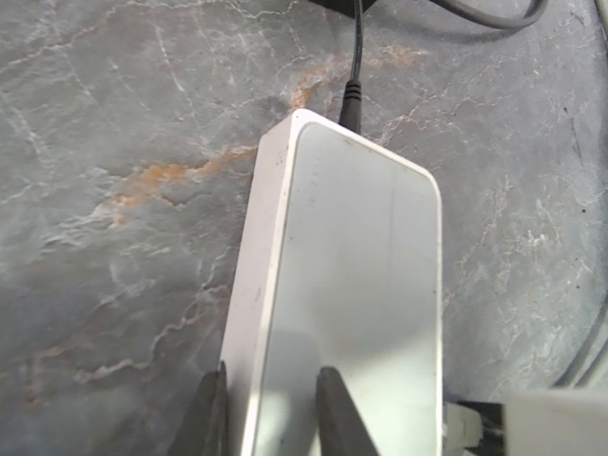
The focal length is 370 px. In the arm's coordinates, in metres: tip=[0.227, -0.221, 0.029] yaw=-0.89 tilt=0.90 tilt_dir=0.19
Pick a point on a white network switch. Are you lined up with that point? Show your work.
White network switch: pixel (353, 259)
Spot straight below the gripper: (261, 398)
Offset right in the picture ≈ 0.026 m
Offset up in the picture ≈ 0.033 m
Picture right, in the arm's axes = (cos(yaw), sin(yaw)) = (cos(-0.89), sin(-0.89)) = (0.629, -0.777)
Picture up, in the arm's axes = (-sin(yaw), cos(yaw)) = (0.777, 0.629)
Move = offset right × picture right + offset up × picture up = 0.026 × (0.629, -0.777) + 0.033 × (0.777, 0.629) = (0.042, 0.001) m
Goal = tip + move = (0.227, -0.221) + (0.042, 0.001) = (0.269, -0.220) m
Distance to move = √(0.042² + 0.001²) = 0.042 m
Lined up (within 0.02 m)? 0.042 ≥ 0.02, so no
